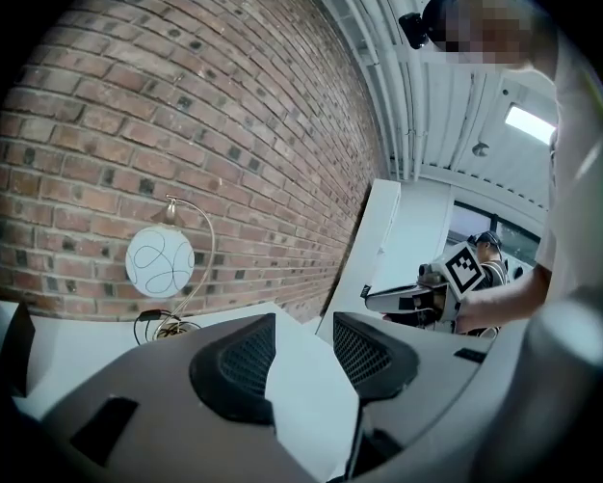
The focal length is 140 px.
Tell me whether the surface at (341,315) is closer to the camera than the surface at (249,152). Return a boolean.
true
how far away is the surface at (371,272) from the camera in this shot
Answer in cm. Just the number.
124.3
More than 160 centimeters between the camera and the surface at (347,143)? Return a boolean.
false
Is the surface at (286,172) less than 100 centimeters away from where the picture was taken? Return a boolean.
true
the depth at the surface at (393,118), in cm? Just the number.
105.5
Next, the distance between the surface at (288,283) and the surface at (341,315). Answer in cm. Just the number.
78.1
